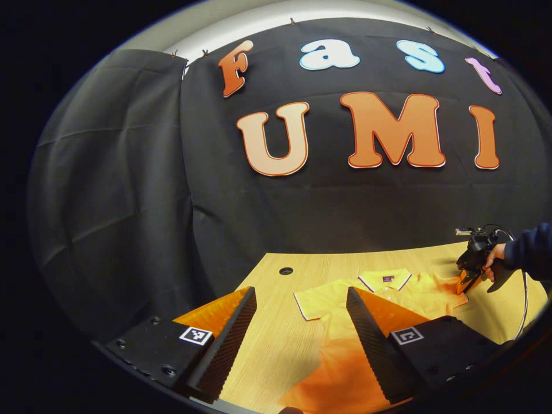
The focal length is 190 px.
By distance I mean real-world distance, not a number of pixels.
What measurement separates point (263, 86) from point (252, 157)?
0.371 meters

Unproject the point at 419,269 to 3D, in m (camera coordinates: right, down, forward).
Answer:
(0.489, 0.248, 0.458)

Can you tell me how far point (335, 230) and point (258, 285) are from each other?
400 millimetres

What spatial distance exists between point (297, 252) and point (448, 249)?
0.706 meters

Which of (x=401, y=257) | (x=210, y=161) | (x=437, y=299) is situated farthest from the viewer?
(x=210, y=161)

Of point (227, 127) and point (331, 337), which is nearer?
point (331, 337)

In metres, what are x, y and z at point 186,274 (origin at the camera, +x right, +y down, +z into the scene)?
(-0.452, 0.365, 0.769)

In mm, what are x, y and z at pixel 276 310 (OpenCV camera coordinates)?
(-9, 342, 462)

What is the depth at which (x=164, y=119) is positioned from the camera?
66.6cm

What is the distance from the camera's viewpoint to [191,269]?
0.802 m

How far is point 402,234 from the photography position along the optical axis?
0.623m

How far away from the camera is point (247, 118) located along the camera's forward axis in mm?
707

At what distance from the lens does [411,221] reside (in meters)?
0.592

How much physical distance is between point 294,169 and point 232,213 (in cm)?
36.5

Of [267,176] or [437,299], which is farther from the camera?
[267,176]

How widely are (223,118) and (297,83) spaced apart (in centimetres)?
37.5

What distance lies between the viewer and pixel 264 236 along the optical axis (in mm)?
863

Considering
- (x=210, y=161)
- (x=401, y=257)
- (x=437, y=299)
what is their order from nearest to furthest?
(x=437, y=299) → (x=401, y=257) → (x=210, y=161)

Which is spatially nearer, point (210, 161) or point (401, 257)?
point (401, 257)

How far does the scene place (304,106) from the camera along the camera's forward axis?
60.8cm

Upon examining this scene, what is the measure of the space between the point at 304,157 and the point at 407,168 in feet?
1.323

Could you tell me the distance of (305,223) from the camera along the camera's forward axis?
77.0 centimetres

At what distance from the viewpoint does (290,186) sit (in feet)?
2.423
